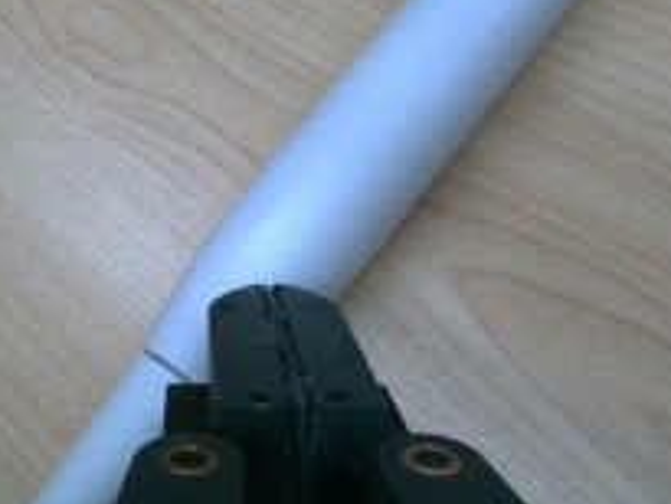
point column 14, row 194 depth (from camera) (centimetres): 13.9
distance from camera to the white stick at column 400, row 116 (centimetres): 13.2
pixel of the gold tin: Gold tin not visible
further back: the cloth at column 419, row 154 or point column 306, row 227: No cloth in view
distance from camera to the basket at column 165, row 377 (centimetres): Basket not visible
